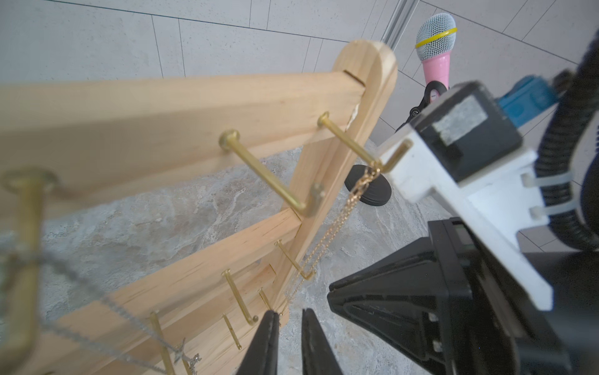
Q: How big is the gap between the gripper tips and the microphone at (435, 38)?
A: roughly 38.5 cm
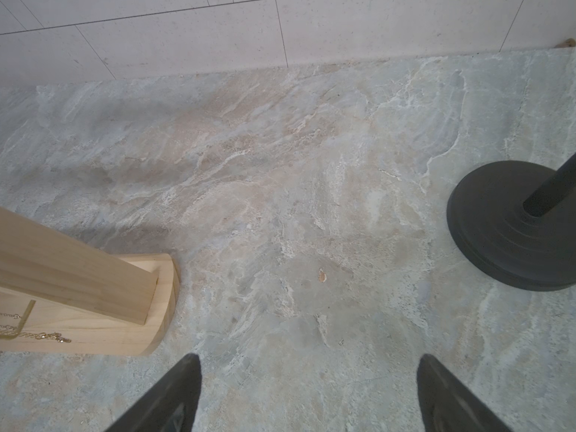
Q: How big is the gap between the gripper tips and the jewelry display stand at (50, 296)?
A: roughly 16.8 cm
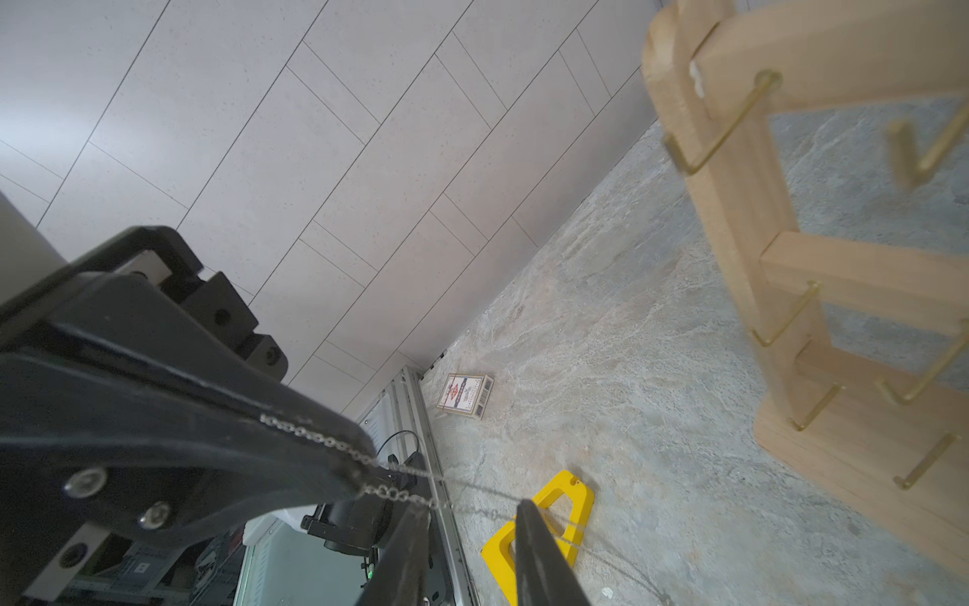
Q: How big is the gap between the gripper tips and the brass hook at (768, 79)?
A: roughly 13.6 cm
